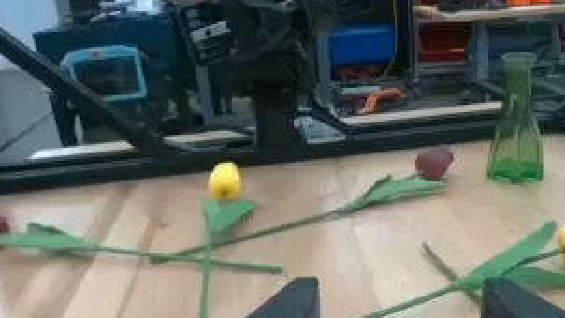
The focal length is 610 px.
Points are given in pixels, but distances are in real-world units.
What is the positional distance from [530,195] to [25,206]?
0.56 m

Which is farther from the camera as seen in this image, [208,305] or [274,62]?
[274,62]

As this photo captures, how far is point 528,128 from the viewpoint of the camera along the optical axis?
602 mm

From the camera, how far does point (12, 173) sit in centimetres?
78.0

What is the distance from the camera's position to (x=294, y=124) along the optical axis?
0.75 m

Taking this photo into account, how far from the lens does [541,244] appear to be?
0.43m

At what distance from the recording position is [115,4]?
2816 mm

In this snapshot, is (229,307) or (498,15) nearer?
(229,307)

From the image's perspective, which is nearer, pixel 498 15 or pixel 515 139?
pixel 515 139

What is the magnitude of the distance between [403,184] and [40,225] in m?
0.38

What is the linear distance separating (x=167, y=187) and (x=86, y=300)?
0.25 metres

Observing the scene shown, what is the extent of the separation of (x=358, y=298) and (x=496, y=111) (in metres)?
0.47

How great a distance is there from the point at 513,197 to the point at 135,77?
2.44 m

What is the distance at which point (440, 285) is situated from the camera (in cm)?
43.9

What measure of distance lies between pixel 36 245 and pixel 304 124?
14.33 inches

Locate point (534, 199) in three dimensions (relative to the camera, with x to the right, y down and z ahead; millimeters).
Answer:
(246, 39, 566)

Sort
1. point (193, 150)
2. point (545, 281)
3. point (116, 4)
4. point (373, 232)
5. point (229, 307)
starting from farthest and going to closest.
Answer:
point (116, 4), point (193, 150), point (373, 232), point (229, 307), point (545, 281)

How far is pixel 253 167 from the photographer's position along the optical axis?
2.487ft

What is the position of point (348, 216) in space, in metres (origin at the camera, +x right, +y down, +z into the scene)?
(0.066, 0.056, 0.582)

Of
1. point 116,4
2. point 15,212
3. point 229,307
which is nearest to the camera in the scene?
point 229,307

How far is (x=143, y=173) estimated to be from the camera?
0.76 metres

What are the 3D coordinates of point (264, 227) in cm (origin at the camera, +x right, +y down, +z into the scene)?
(-1.5, 6.6, 58.0)

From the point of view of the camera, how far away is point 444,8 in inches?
127.41
